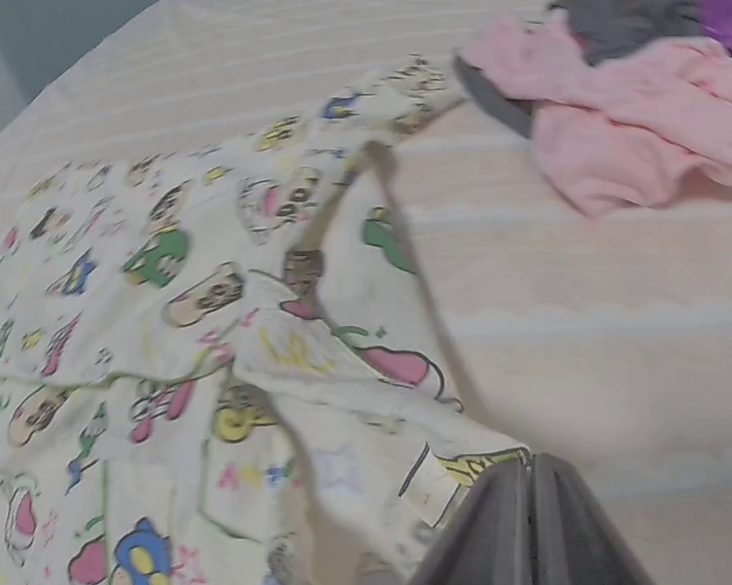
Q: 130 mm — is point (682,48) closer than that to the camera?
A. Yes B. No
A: B
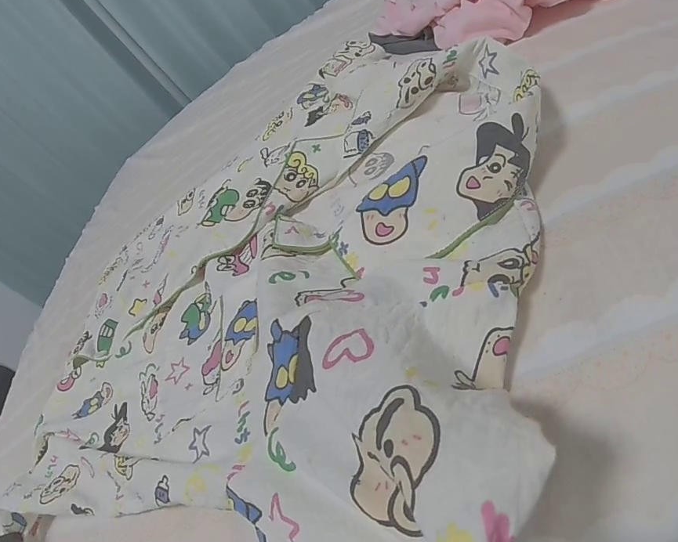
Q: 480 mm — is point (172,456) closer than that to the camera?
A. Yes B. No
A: A
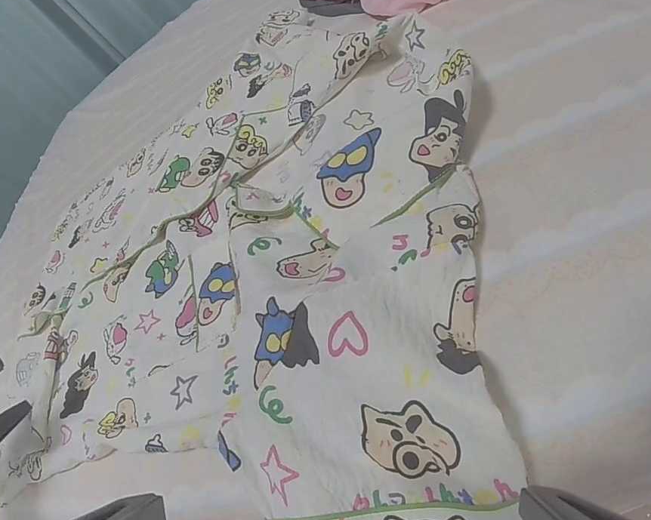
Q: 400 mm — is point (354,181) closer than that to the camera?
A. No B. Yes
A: B
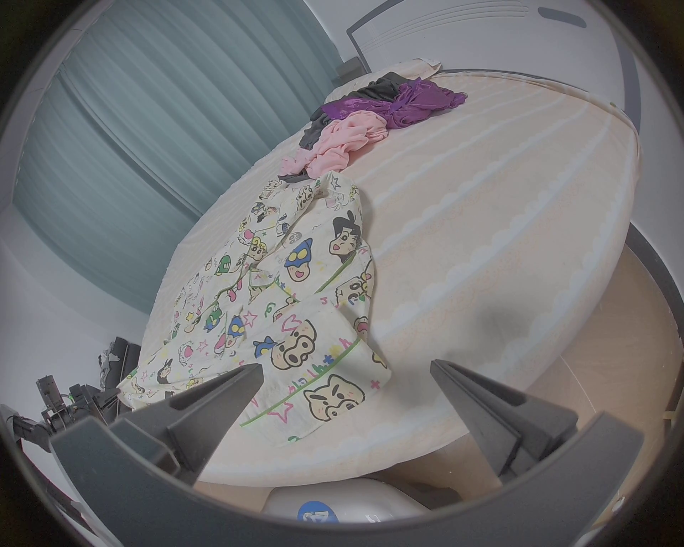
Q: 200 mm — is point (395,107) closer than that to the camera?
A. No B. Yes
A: A
